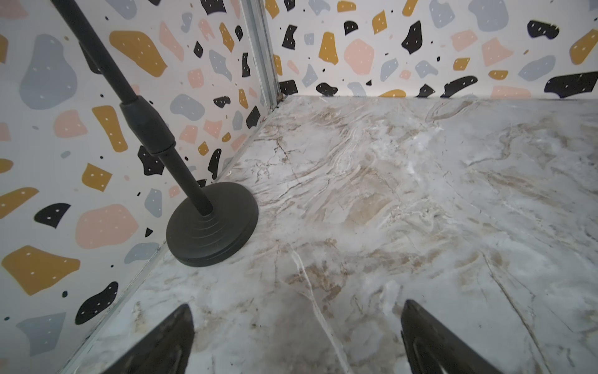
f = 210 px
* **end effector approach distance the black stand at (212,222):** 5.6 inches
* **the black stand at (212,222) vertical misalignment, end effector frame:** down by 2.0 inches
